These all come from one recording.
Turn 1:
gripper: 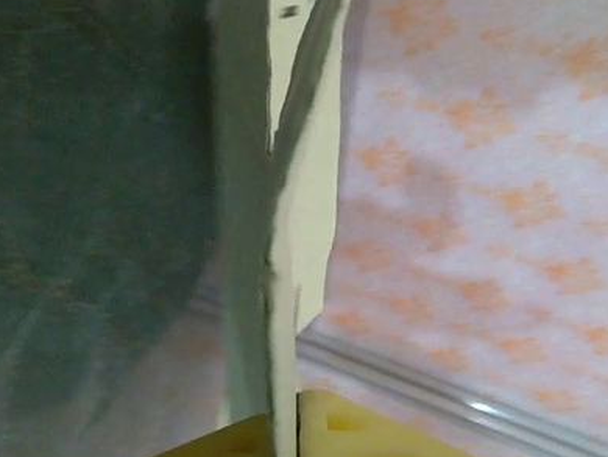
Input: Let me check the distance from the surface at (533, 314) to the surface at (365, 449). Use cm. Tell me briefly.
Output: Around 59.2 cm, point to point.
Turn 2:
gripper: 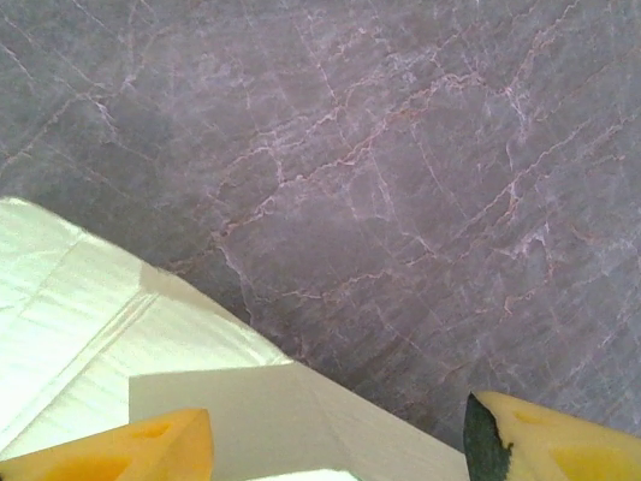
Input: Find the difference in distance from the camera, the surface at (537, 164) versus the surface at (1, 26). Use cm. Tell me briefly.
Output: 8.6 cm behind.
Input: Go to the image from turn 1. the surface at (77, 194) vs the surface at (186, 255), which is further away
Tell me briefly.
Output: The surface at (186, 255) is further away.
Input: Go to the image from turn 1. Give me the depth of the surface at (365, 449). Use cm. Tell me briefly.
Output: The depth is 7.4 cm.
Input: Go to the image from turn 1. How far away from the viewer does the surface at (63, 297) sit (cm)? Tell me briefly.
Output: 17.2 cm.
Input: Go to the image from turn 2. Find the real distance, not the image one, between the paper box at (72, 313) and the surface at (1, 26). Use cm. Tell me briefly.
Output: I get 8.9 cm.
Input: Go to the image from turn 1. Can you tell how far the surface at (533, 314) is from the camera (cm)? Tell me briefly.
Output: Estimated at 62.1 cm.
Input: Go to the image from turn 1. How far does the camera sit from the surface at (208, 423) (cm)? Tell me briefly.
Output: Its depth is about 38.8 cm.
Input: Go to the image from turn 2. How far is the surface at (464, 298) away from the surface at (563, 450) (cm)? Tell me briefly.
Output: Best guess: 16.6 cm.
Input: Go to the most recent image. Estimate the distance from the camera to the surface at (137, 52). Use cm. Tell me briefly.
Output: I'd estimate 15.6 cm.
